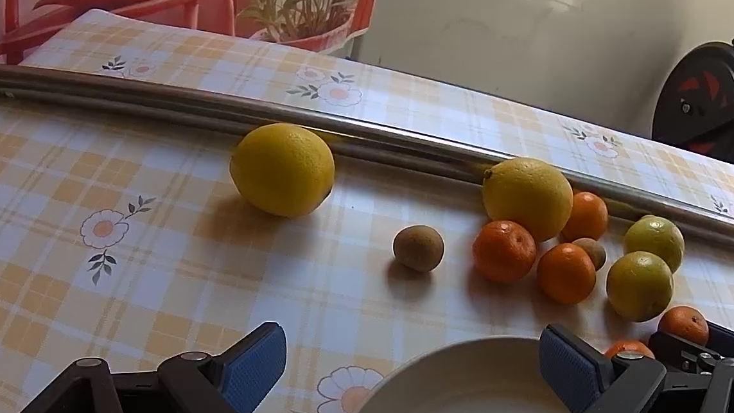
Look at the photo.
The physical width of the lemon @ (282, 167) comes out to 6.0cm.
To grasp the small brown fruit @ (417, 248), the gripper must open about 2.9cm.
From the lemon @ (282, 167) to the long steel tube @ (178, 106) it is 11.9cm.
